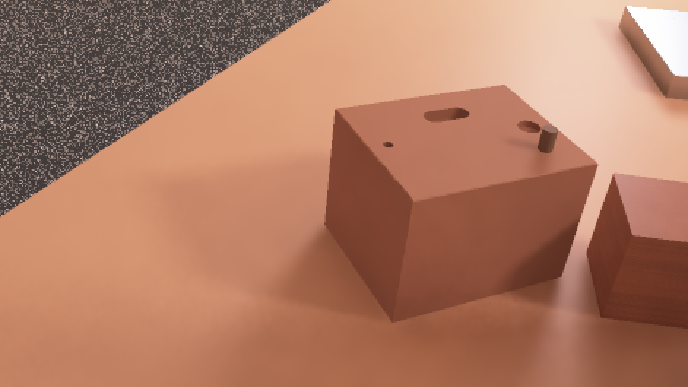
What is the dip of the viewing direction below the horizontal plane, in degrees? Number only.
35
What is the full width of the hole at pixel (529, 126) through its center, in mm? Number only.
11
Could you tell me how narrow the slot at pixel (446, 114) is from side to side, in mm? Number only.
10
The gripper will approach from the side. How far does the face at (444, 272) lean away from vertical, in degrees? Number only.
0
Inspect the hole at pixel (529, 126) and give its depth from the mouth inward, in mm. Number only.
3
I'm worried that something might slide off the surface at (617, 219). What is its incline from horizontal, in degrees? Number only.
90
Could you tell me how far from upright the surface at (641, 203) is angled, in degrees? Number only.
90
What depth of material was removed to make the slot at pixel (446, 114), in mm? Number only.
5
